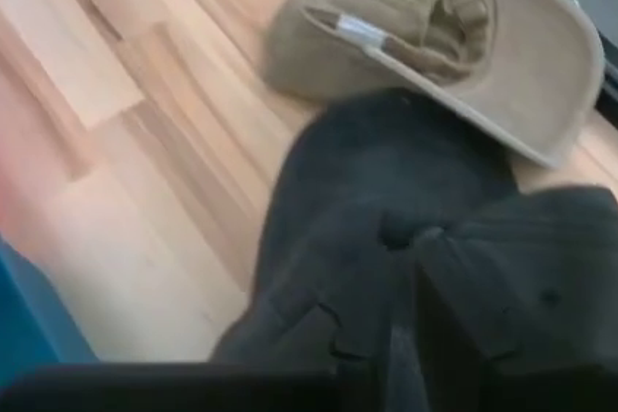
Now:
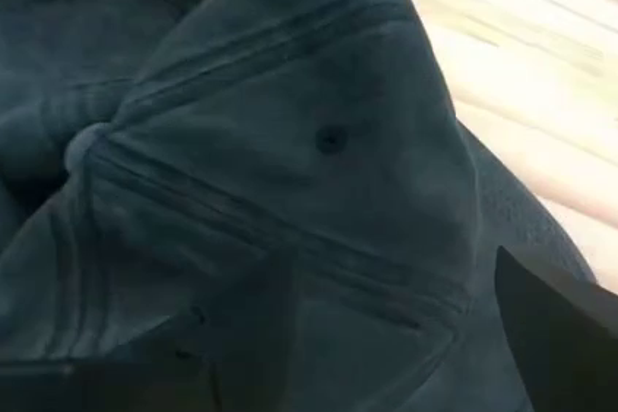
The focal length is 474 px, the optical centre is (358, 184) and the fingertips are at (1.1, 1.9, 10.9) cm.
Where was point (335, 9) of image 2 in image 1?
[585, 229]
